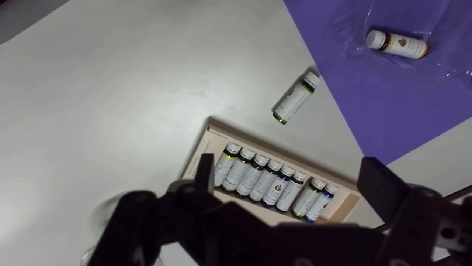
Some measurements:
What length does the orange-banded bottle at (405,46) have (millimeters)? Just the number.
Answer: 83
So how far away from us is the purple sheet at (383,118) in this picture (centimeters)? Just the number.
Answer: 42.2
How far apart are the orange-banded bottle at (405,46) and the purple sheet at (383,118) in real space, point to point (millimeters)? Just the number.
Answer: 115
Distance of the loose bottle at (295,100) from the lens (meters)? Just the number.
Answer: 0.373
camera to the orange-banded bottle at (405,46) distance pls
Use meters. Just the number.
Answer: 0.350
